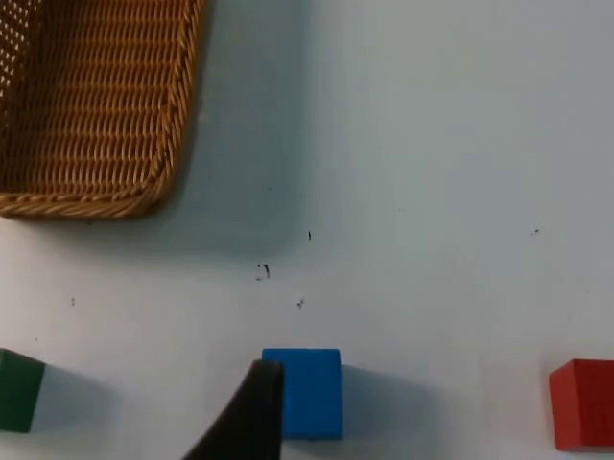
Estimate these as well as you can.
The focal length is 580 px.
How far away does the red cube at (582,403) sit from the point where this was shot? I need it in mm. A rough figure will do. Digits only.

334

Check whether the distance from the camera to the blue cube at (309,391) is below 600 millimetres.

Yes.

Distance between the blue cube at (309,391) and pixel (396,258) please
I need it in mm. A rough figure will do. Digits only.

132

